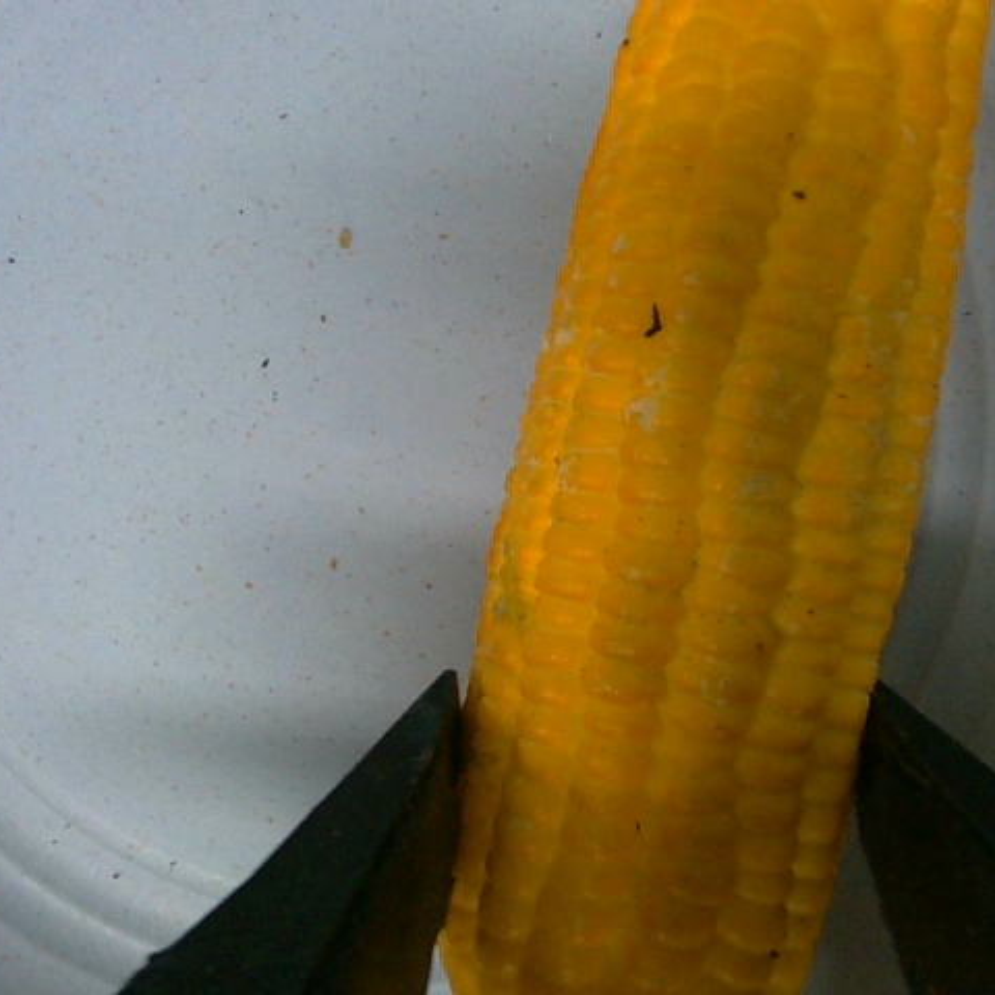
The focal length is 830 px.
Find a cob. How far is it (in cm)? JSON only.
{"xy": [699, 550], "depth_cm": 7.9}
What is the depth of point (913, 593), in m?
0.12
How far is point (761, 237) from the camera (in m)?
0.08
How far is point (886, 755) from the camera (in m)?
0.09
